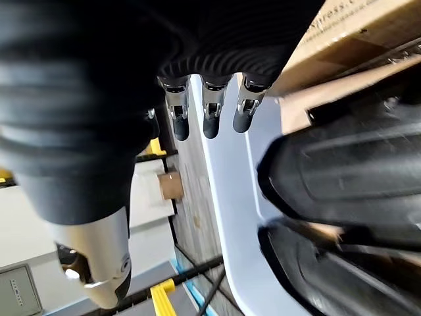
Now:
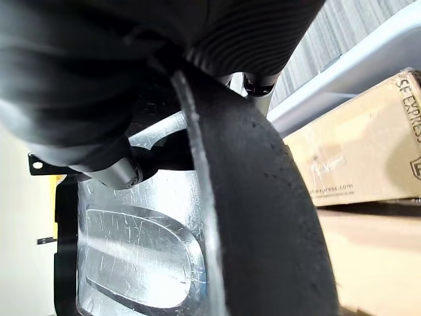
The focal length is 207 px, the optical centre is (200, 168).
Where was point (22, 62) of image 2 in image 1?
moved
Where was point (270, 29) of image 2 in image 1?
on the gripper
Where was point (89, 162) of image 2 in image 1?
on the gripper
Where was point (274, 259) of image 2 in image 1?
on the gripper
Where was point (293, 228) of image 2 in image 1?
on the gripper
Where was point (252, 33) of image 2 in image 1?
on the gripper
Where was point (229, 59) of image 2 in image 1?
on the gripper
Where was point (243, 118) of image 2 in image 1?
moved
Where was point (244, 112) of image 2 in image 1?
moved
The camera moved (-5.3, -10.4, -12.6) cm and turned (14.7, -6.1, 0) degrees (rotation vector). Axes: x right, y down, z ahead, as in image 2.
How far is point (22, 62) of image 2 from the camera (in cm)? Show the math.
Same point in image 1: it moved, so can't triangulate
Depth ≈ 4.7 cm
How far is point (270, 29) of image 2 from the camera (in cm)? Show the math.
Same point in image 1: it moves with the camera, so can't triangulate
Depth ≈ 6.1 cm
